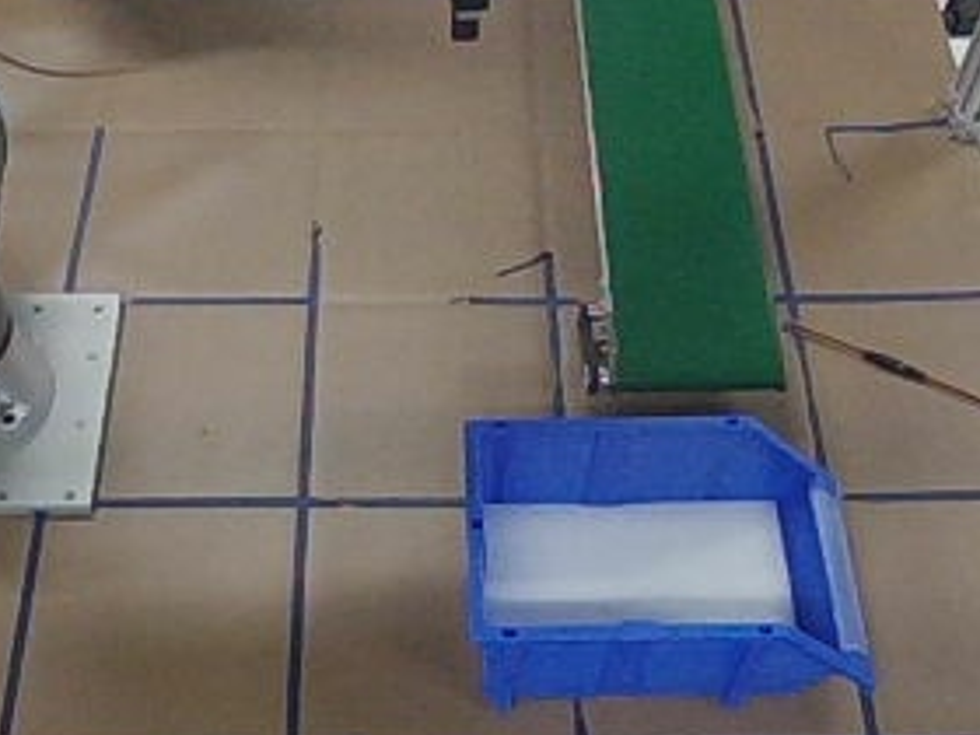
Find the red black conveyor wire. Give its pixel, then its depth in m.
(883, 362), 1.256 m
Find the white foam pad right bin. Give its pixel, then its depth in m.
(540, 561), 1.113 m
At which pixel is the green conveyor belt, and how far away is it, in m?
(687, 292), 1.211 m
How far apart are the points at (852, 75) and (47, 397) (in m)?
0.954
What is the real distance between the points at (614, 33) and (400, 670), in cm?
76.1
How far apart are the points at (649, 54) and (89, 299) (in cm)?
64.7
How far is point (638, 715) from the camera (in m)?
1.075
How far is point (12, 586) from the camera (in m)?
1.143
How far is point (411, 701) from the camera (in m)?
1.085
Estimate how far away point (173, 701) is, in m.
1.086
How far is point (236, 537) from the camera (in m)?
1.161
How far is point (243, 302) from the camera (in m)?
1.300
